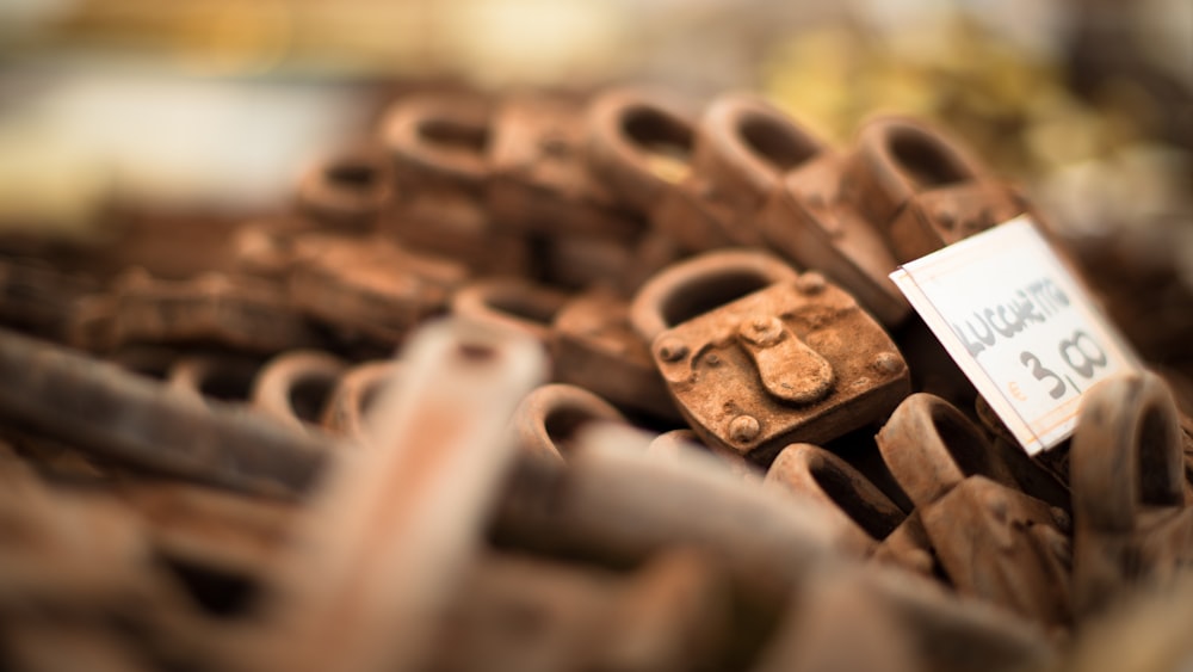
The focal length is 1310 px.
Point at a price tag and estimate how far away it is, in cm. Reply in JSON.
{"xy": [1017, 328], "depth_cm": 33.9}
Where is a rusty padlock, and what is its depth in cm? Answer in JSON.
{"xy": [766, 352], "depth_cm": 35.4}
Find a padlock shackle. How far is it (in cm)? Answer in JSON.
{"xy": [703, 287], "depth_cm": 39.4}
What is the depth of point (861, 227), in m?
0.389
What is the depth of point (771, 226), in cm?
39.6
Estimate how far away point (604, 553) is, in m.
0.252
